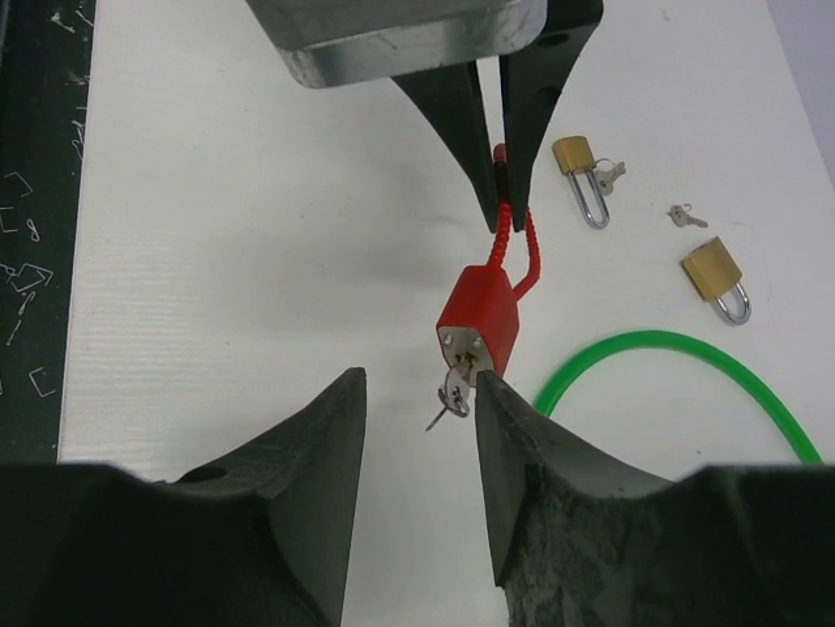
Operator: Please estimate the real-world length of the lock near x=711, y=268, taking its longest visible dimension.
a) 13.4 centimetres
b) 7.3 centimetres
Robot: b
